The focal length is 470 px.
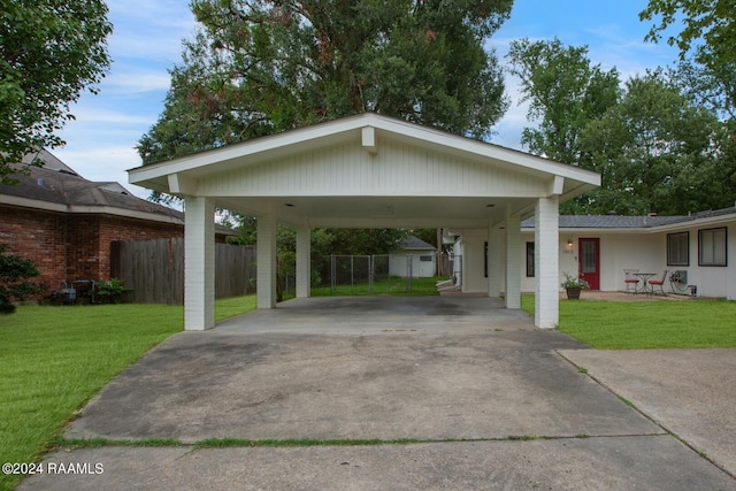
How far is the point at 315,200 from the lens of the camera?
10156 millimetres

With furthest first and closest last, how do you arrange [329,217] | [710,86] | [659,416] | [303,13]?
[710,86]
[303,13]
[329,217]
[659,416]

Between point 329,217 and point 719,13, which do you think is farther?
point 329,217

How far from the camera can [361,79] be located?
1628 centimetres

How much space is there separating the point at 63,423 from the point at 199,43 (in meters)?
19.1

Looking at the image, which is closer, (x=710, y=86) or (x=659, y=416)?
(x=659, y=416)

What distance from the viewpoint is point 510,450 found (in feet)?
11.1

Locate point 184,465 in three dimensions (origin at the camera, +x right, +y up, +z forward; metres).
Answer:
(-1.27, -1.52, 3.21)

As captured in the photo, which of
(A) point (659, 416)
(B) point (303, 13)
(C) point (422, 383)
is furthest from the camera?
(B) point (303, 13)

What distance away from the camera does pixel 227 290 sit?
1622cm

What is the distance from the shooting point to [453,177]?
8.04m

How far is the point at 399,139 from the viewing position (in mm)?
7875

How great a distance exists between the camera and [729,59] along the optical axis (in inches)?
358

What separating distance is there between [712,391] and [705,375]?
0.65 meters

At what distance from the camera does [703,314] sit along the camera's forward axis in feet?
33.0

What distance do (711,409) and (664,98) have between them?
26575 mm

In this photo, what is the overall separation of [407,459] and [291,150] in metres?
5.86

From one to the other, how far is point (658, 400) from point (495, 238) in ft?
35.9

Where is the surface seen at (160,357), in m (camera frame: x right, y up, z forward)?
(-2.80, -1.50, 6.27)

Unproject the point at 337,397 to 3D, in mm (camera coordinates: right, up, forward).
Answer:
(-301, -1498, 4590)

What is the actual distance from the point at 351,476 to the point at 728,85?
34003 mm

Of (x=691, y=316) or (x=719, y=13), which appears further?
(x=691, y=316)

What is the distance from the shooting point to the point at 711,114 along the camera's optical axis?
84.0 ft
